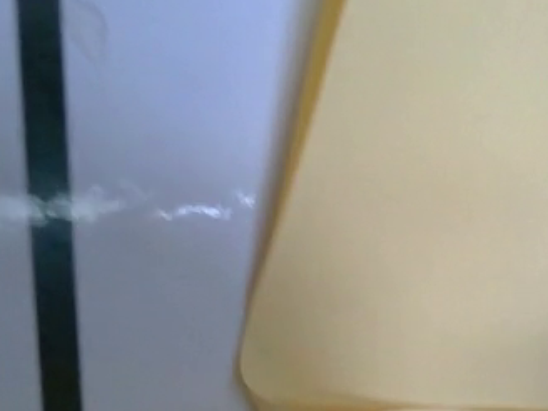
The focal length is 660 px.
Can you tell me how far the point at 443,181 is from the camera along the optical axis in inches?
3.70

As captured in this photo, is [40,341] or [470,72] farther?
[470,72]

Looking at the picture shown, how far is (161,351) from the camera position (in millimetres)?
72

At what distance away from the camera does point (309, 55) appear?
0.267ft

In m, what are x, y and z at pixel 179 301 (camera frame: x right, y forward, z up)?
(-0.010, 0.073, -0.011)

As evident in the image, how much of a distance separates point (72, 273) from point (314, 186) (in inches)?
1.19

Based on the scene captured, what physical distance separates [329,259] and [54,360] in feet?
0.11

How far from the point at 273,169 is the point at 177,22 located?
0.02m

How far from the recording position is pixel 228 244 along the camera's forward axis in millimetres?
76

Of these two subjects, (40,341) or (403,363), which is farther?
(403,363)

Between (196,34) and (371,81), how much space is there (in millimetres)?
25

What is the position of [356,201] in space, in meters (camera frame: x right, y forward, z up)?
(0.011, 0.085, 0.000)

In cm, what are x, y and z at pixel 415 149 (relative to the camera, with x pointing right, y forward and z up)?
(1.9, 9.1, 0.8)

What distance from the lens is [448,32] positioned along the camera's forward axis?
0.09m

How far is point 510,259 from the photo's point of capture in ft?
0.34

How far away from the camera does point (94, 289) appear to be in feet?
0.22

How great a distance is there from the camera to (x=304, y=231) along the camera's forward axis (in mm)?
81

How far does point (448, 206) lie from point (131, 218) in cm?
4.7

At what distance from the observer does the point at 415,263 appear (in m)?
0.09

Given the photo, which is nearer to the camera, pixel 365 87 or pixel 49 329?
pixel 49 329

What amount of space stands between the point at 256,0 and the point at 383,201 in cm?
3.0
